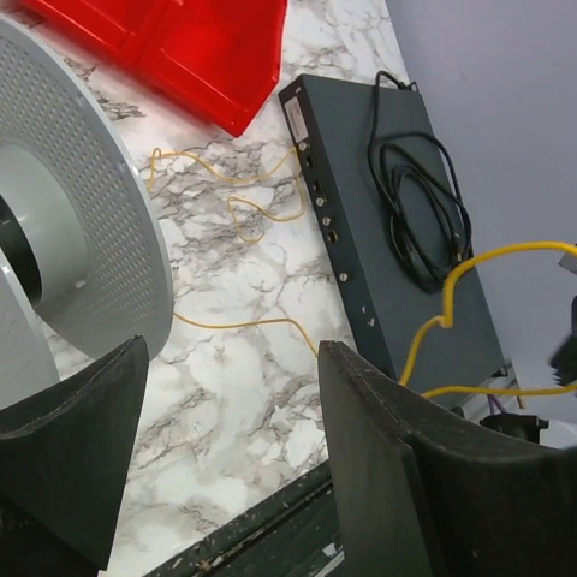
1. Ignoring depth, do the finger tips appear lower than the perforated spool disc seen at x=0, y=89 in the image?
yes
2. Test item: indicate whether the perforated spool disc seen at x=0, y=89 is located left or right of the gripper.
left
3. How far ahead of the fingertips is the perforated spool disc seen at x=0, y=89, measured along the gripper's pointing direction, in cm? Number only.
13.2
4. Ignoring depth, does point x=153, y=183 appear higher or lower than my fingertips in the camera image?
higher
